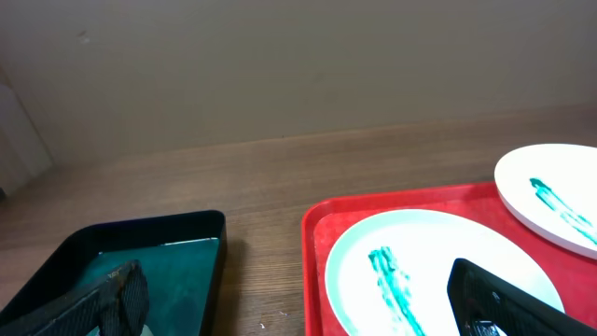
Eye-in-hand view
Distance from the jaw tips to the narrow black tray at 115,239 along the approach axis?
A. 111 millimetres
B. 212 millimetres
B. 212 millimetres
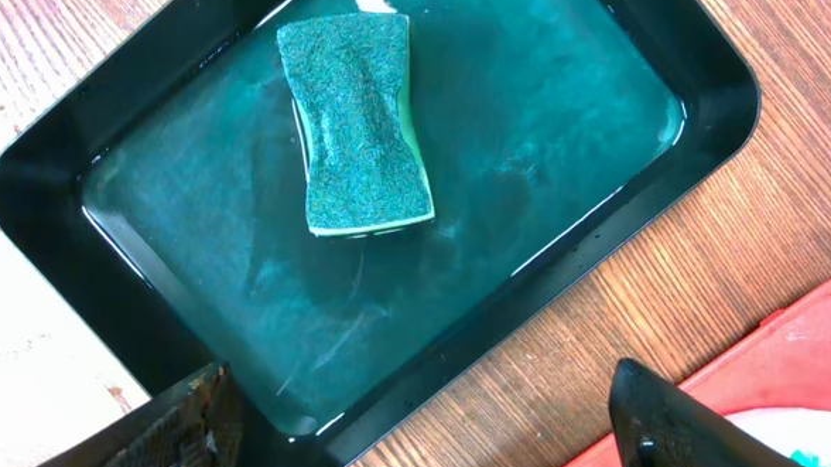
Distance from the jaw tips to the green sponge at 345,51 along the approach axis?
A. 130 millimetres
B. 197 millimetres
A. 130 millimetres
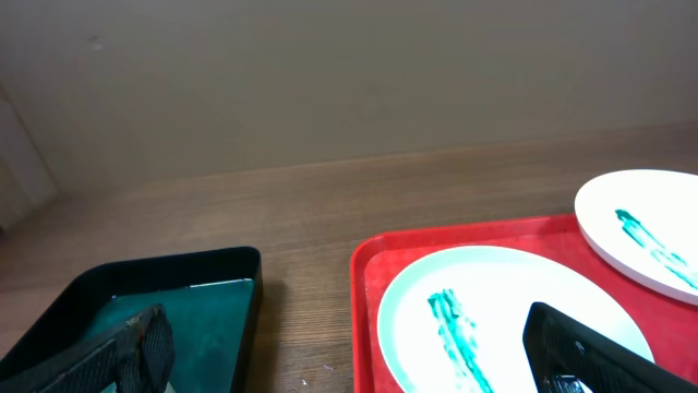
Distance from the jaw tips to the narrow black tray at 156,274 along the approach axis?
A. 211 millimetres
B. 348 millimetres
A. 211 millimetres
